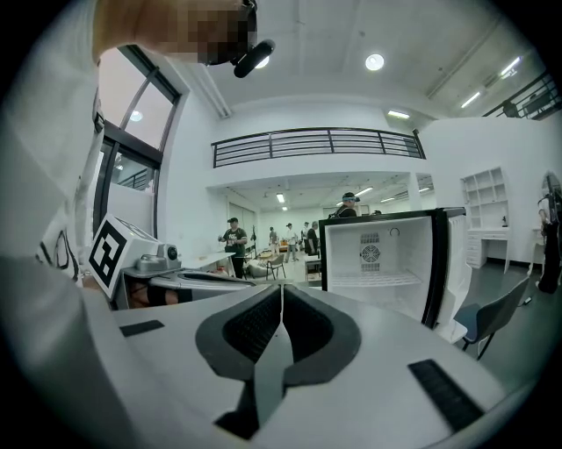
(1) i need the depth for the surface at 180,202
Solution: roughly 2.28 metres
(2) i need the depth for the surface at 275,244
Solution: roughly 4.89 metres
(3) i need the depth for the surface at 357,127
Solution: roughly 2.81 metres
